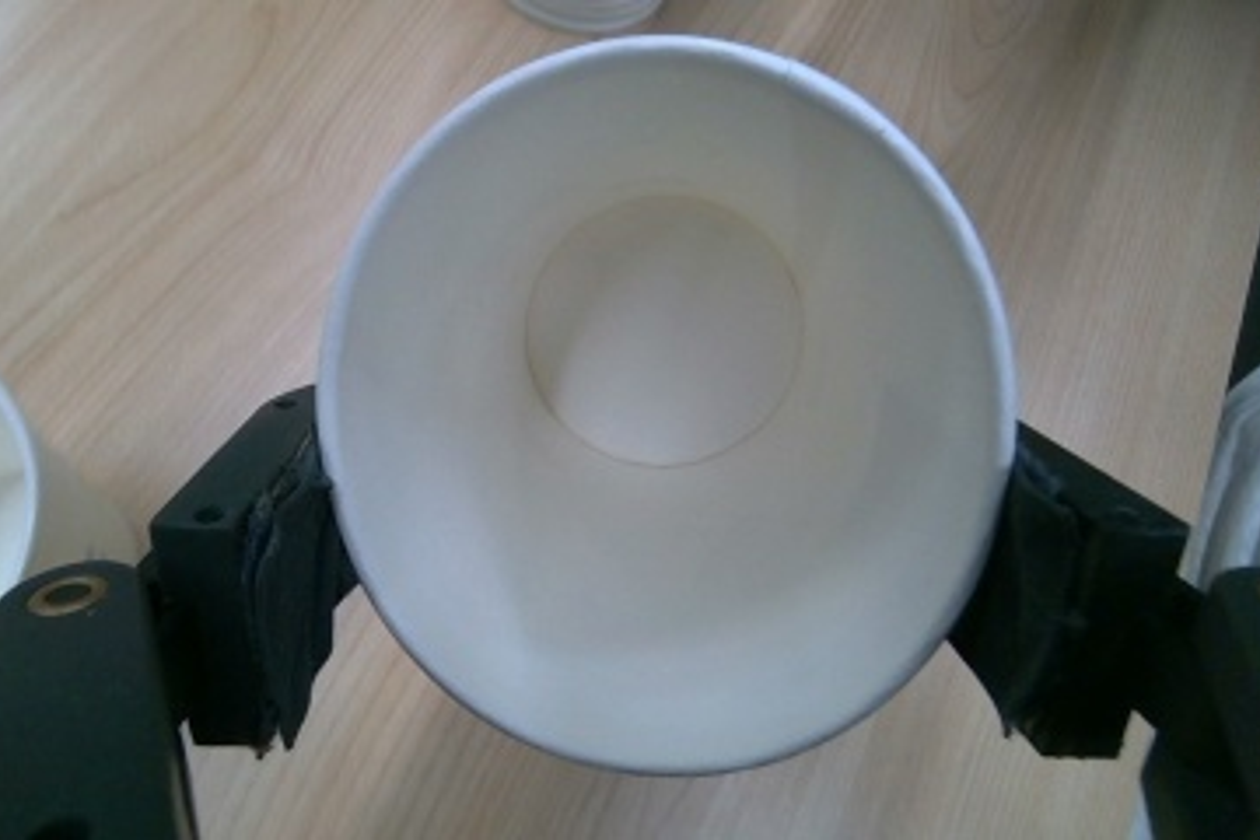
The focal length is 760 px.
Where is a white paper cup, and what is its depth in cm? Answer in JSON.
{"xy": [670, 393], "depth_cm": 13.8}
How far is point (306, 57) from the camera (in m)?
0.246
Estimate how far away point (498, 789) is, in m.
0.190
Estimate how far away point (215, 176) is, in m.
0.228
